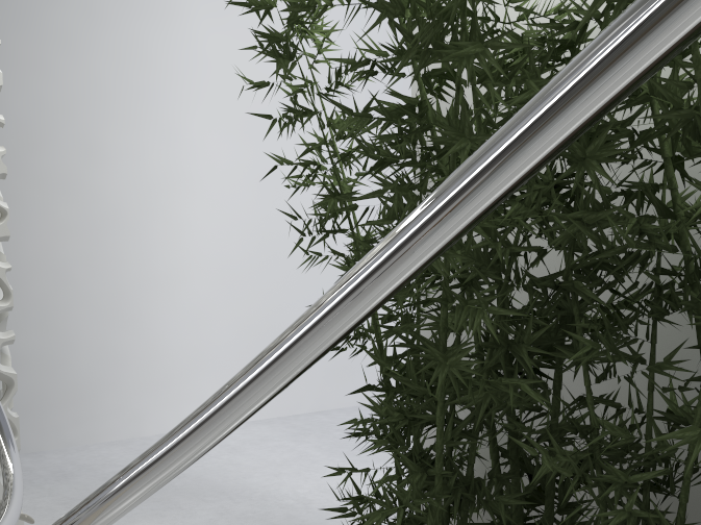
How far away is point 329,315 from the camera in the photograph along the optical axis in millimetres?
1134

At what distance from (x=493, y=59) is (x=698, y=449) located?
1046 mm

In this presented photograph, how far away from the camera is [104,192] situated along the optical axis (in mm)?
7255

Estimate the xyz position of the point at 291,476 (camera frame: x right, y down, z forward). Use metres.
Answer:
(-0.39, 1.41, 6.04)

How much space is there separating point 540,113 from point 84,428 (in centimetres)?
685

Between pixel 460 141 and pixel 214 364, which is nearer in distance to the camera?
pixel 460 141

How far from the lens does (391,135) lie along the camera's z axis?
3302mm

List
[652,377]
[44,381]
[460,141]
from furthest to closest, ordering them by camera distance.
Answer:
[44,381] > [652,377] > [460,141]

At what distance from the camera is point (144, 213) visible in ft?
24.4

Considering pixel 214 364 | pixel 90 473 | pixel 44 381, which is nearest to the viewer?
pixel 90 473

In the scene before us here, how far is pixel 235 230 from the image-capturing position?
25.8 ft

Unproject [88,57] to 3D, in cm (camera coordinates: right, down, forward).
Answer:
(-201, -157, 718)

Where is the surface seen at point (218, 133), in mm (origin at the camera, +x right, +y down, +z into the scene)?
(-1102, -1071, 7763)

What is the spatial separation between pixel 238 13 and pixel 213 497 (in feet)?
13.7

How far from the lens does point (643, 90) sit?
2794 mm

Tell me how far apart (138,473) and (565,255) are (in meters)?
1.69

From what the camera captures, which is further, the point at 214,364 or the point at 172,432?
the point at 214,364

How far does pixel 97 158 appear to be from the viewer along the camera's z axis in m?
7.22

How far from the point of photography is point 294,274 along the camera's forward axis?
8.16 m

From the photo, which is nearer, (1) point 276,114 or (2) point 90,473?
(2) point 90,473

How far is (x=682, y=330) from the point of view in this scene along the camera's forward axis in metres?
3.26

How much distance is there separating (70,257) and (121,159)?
0.87 m

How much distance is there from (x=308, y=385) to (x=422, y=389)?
5562 mm
